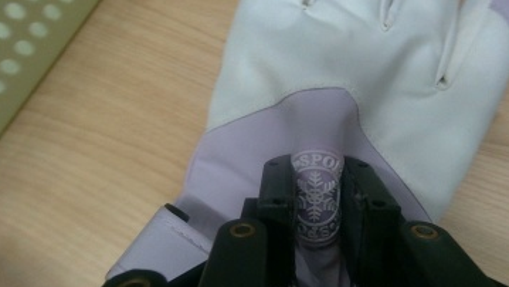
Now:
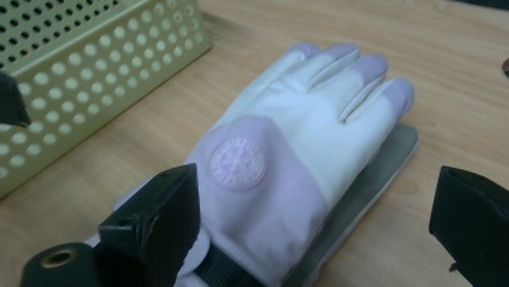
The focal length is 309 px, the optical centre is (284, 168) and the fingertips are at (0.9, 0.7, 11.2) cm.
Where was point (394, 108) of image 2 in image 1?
out of view
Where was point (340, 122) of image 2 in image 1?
[439, 83]
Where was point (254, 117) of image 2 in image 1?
[317, 90]
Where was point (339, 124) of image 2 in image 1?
[438, 86]
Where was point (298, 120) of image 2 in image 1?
[381, 83]
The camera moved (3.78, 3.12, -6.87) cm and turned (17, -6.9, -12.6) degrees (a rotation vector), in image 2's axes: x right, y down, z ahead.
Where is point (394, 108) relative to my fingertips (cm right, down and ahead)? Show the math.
In image 1: out of view, so can't triangulate
Estimated depth: about 17.7 cm
Right of the camera = (x - centre x) * depth / focal length = (394 - 284) * 17.7 / 309 = 6.3 cm
Down from the camera = (y - centre y) * depth / focal length = (108 - 168) * 17.7 / 309 = -3.4 cm
From the fingertips = (right, down, depth) - fingertips = (6.3, -3.4, 17.7) - (0.9, 0.7, 11.2) = (5.4, -4.1, 6.5) cm
Is that point where the fingertips would close? no
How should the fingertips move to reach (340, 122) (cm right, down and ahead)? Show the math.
In image 1: (439, 83)
Lens distortion: small
Without the rotation = (439, 83) rotated by (-17, 6.9, 12.6) degrees = (491, 215)
Parallax in x = 491 - 340 = 151 px
Pixels from centre = 491 - 284 = 207 px
Depth = (focal length * move right - pixels from centre * move ahead) / parallax = (309 * 3.78 - 207 * (-6.87)) / 151 = (1168.02 - (-1422.09)) / 151 = 2590.11 / 151 = 17.2 cm
Right of the camera = (x - centre x) * depth / focal length = (340 - 284) * 17.2 / 309 = 3.1 cm
Down from the camera = (y - centre y) * depth / focal length = (122 - 168) * 17.2 / 309 = -2.6 cm
From the fingertips = (right, down, depth) - fingertips = (3.1, -2.6, 17.2) - (0.9, 0.7, 11.2) = (2.2, -3.3, 6.0) cm
Is that point where the fingertips would close? no
